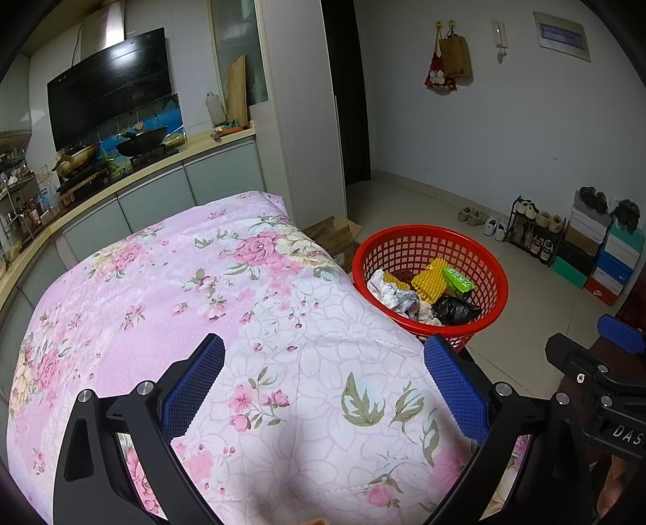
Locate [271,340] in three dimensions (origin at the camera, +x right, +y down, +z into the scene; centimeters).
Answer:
(-4.5, 6.4, 21.3)

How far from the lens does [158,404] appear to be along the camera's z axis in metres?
0.056

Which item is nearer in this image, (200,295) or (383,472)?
(383,472)

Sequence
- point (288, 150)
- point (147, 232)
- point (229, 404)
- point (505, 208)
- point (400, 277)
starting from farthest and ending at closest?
point (505, 208) → point (288, 150) → point (147, 232) → point (400, 277) → point (229, 404)

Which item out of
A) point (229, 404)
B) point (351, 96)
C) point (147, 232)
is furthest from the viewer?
point (351, 96)

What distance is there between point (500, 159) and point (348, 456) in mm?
1961

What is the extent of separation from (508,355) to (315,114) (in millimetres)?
1343

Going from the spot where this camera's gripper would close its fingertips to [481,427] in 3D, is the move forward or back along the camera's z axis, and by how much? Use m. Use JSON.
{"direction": "back", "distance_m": 0.076}

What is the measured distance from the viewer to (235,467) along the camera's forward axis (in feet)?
0.405

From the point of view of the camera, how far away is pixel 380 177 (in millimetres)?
2404

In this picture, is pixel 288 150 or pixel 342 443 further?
pixel 288 150

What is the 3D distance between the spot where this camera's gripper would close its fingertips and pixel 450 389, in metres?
0.073

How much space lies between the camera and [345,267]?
128.7cm

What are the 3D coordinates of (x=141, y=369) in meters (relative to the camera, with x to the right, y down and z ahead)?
(-0.188, 0.105, 0.193)

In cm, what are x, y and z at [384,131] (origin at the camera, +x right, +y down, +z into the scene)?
(58.8, -129.6, 205.7)

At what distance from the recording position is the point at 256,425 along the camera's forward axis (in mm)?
151

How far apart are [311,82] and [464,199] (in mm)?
1531

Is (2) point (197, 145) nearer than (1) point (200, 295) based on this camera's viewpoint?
No

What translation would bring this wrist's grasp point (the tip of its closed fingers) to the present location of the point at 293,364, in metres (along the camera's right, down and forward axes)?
(-0.023, 0.042, 0.058)

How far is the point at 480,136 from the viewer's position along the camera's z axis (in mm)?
1358

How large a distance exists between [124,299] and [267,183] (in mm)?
1074

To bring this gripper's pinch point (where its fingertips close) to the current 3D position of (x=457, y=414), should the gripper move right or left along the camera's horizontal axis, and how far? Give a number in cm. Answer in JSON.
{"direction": "right", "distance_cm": 5.0}

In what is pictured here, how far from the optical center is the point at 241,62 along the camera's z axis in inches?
33.66

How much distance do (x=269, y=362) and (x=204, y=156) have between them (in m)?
1.140

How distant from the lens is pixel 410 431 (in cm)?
13.6

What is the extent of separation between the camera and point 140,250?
0.386 meters

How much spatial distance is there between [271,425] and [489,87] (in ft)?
6.609
